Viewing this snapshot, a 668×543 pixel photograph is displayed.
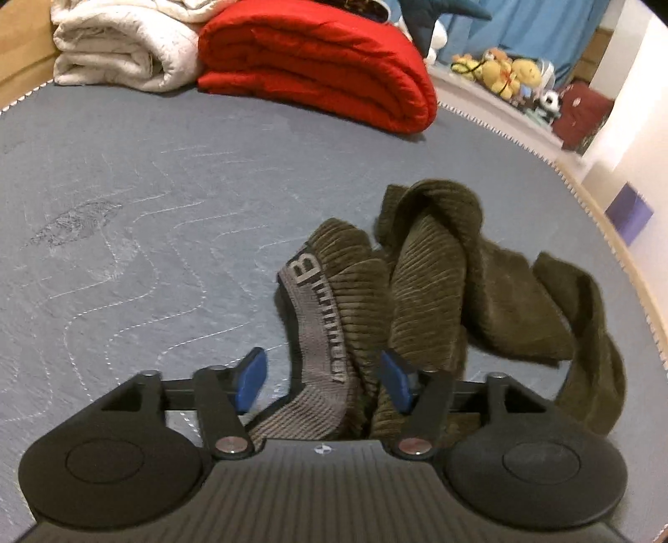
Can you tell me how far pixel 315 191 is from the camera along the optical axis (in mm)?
456

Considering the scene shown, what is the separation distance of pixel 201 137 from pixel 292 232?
0.285 metres

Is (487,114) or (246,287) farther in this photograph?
(487,114)

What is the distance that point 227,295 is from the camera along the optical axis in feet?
1.012

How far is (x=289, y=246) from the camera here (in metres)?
0.372

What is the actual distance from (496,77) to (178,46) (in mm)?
1309

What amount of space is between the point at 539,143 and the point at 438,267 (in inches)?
52.85

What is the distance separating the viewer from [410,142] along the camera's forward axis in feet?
2.276

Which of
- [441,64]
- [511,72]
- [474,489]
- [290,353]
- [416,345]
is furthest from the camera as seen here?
[441,64]

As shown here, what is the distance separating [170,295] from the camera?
28.9 cm

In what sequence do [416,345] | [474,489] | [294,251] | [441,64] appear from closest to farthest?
1. [474,489]
2. [416,345]
3. [294,251]
4. [441,64]

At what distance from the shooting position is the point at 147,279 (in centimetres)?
29.1

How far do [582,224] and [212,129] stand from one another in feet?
3.630

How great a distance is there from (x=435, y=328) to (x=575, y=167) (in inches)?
61.56

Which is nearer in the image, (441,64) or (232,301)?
(232,301)

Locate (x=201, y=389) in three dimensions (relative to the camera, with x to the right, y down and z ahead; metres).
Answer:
(-0.038, 0.033, 0.086)

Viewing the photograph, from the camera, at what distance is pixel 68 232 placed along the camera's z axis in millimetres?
293

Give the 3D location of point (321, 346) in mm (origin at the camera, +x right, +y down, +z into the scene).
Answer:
(-4, 54, 255)

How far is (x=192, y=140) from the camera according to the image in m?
0.477

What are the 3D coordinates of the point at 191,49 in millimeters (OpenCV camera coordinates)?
(-319, -545, 534)

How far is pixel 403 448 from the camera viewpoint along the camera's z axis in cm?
6.0

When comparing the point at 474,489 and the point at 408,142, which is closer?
the point at 474,489

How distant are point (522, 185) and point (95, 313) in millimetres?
1013
